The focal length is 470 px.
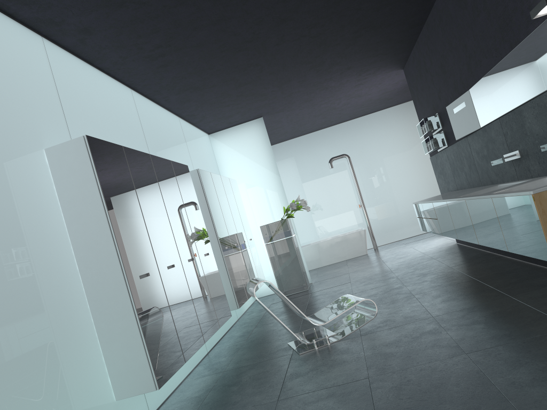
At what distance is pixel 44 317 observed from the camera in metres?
3.40

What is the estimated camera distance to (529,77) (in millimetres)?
4565

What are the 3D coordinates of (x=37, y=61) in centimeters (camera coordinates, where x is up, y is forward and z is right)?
(142, 435, -217)

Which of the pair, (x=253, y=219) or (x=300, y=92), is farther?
(x=253, y=219)

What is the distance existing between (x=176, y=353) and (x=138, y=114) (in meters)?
3.53

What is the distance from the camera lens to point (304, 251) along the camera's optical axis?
12888 mm

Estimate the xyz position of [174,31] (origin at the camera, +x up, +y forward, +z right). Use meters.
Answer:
(2.05, 5.27, -1.10)

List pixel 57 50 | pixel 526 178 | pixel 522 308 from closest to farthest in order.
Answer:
pixel 522 308
pixel 57 50
pixel 526 178

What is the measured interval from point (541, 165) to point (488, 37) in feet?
5.15

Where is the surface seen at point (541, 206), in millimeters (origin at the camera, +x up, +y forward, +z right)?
(63, 3537, 2005)

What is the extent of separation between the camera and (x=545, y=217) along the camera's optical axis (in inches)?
139

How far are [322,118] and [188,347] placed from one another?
29.0 feet

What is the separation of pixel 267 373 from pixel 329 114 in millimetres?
8733

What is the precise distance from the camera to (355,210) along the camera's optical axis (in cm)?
1386

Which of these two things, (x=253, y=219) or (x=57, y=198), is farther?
(x=253, y=219)

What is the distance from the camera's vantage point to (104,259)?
3.97m

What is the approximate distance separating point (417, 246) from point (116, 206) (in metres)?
8.44

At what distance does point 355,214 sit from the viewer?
1386 cm

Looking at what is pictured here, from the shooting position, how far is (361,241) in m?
12.7

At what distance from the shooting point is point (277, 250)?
951 cm

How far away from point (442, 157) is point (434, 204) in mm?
2004

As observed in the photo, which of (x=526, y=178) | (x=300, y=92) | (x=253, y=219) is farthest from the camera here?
(x=253, y=219)

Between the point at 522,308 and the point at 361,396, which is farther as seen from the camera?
the point at 522,308
